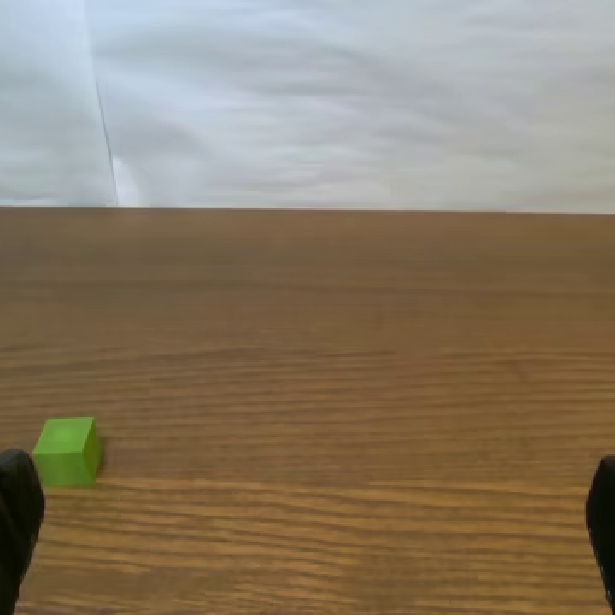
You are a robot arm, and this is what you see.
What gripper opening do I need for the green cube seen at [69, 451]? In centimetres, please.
~3.5 centimetres

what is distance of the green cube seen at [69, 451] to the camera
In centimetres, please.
~29.4 centimetres

